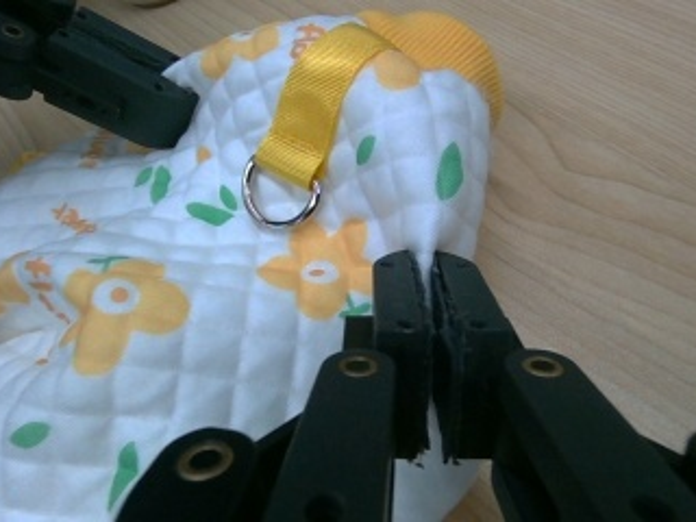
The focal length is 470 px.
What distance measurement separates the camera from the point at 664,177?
14.3 centimetres

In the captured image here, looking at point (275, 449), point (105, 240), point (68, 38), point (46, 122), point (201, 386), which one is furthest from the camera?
point (46, 122)

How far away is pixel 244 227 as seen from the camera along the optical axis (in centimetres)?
11.4

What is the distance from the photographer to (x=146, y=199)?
13.9 centimetres

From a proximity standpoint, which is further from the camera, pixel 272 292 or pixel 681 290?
pixel 681 290

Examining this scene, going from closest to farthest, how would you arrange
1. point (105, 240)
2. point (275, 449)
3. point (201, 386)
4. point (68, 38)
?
1. point (275, 449)
2. point (201, 386)
3. point (105, 240)
4. point (68, 38)

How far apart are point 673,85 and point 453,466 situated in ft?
0.515

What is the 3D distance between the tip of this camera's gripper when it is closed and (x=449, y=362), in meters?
0.035

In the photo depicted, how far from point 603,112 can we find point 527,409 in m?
0.143

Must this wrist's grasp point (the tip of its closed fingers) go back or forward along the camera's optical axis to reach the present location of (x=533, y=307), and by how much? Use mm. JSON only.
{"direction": "forward", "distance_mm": 21}

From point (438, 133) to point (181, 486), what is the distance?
77mm

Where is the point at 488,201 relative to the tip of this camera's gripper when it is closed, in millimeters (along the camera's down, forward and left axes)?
(-26, 43, -30)

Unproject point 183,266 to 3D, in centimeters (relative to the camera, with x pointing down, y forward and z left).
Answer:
(0.1, 10.2, 3.4)

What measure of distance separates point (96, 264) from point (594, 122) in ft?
0.520

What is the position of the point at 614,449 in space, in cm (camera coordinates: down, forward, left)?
(2.1, 5.1, -3.0)

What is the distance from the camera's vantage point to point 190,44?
0.248m

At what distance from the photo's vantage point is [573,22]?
18.8 cm

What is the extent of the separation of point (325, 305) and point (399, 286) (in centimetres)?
1.9

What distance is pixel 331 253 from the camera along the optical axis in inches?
4.18

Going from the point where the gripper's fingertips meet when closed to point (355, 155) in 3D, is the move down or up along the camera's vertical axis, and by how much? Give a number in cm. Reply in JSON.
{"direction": "up", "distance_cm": 2.9}

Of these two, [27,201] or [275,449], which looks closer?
[275,449]

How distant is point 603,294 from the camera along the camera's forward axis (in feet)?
0.425

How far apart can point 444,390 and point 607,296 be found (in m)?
0.077

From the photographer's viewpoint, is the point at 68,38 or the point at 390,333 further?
the point at 68,38

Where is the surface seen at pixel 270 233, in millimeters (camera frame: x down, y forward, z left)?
(-6, 111, 18)

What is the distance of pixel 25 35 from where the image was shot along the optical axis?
138mm

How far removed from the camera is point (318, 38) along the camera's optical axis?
0.106 m
